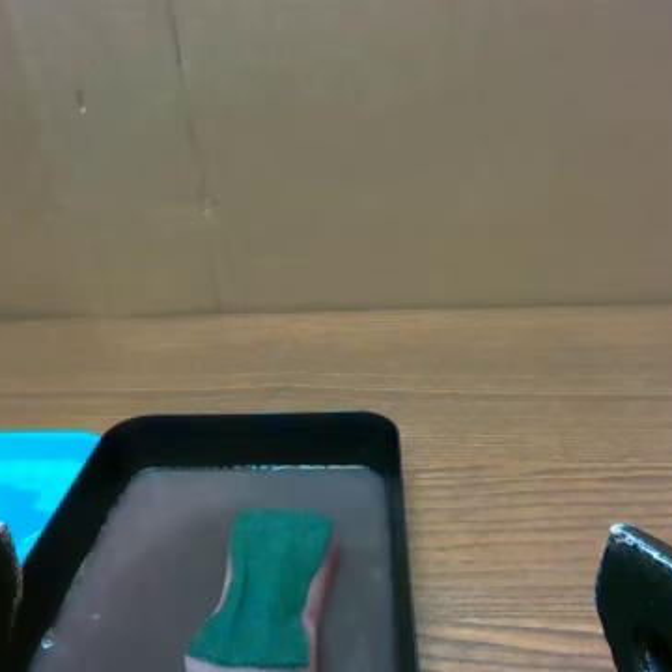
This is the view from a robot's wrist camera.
Which one is closer to the fingertips here, the glossy black tray at pixel column 254, row 430 or the green sponge at pixel column 269, row 579?
Answer: The green sponge
